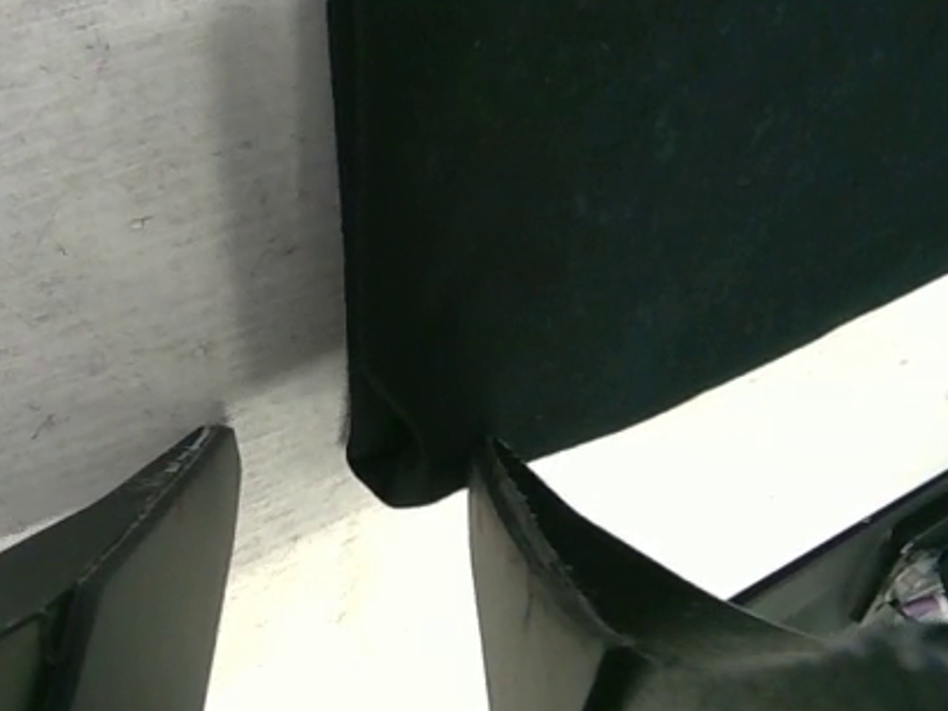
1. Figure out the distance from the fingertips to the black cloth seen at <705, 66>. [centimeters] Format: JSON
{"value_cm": 8.6}
